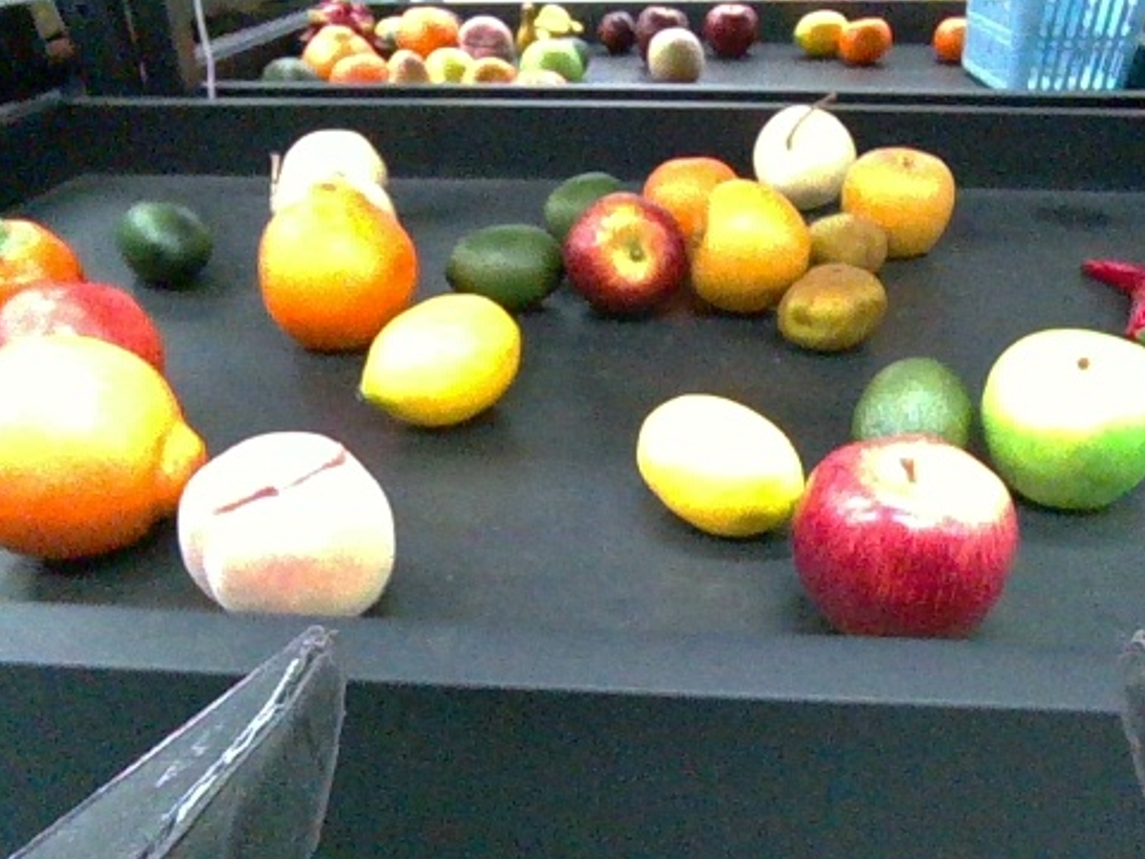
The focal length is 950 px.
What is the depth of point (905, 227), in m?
0.728
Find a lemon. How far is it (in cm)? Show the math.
Pixel: (719, 464)
Edges: (690, 523), (748, 405)
Apparent span = sqrt((748 - 690)^2 + (523 - 405)^2) = 131 px
True span: about 6.2 cm
Distance = focal length * true span / apparent span = 950 * 6.2 / 131 = 45.0 cm
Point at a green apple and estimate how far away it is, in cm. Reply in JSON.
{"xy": [1077, 413], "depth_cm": 42.6}
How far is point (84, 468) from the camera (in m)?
0.376
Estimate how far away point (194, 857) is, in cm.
7.2
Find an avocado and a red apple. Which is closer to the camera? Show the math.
Avocado: pixel (914, 402), depth: about 46.7 cm
Red apple: pixel (907, 535), depth: about 32.8 cm
Comparison: 32.8 < 46.7
Answer: red apple
